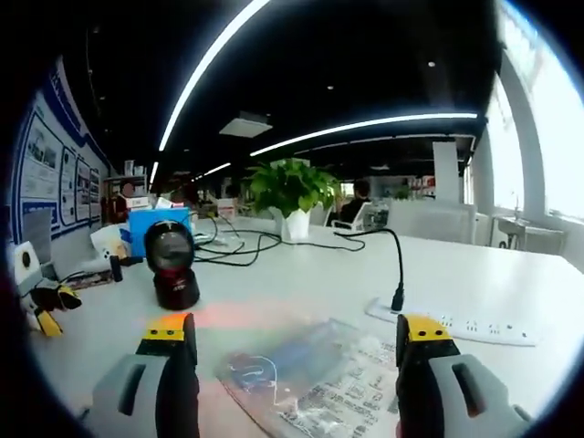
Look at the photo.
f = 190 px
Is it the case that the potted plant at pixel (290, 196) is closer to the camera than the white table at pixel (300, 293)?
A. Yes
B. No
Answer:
B
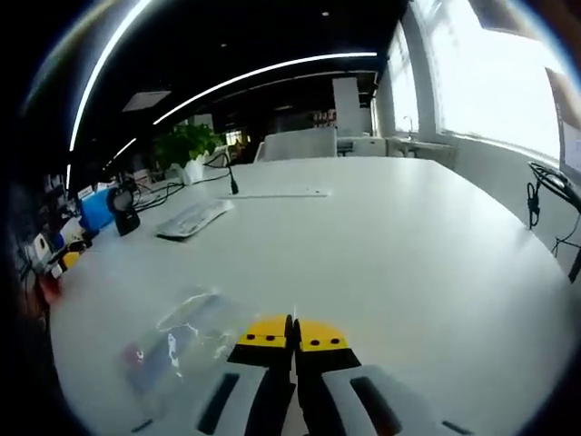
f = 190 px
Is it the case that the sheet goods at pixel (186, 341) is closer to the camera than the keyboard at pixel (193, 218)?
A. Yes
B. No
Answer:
A
